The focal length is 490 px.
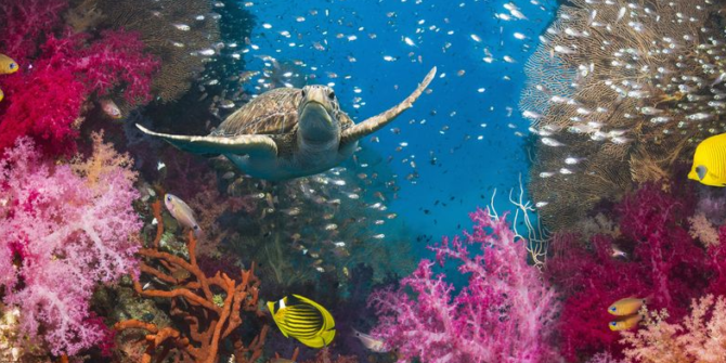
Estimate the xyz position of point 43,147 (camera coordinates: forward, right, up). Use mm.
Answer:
(4250, -2522, 266)

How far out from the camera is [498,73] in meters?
38.0

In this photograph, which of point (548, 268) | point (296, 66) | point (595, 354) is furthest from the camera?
point (296, 66)

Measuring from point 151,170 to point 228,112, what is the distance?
2.06 meters

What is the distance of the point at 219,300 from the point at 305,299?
1.42 meters

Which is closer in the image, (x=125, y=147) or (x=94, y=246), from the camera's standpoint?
(x=94, y=246)

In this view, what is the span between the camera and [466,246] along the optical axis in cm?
501

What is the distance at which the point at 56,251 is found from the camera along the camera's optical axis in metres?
3.94

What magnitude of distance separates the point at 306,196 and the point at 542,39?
491cm

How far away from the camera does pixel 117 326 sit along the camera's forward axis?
170 inches

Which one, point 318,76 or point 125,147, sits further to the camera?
point 318,76

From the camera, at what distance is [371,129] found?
191 inches

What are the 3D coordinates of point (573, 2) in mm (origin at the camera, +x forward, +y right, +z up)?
(8194, 3672, 3098)

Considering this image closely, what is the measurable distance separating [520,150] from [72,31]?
10406 millimetres

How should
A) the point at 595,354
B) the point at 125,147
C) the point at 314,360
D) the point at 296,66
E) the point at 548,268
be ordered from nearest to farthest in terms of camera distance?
the point at 595,354, the point at 548,268, the point at 314,360, the point at 125,147, the point at 296,66

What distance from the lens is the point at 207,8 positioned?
8911mm

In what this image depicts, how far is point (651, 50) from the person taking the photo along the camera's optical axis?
23.3 feet

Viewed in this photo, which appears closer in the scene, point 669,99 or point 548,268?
point 548,268

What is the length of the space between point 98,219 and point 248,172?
2065mm

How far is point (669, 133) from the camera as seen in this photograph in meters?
6.60

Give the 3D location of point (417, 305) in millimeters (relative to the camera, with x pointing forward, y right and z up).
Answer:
(4726, 548, -1198)

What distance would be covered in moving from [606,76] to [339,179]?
16.0 ft

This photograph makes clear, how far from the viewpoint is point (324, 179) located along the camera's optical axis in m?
9.04
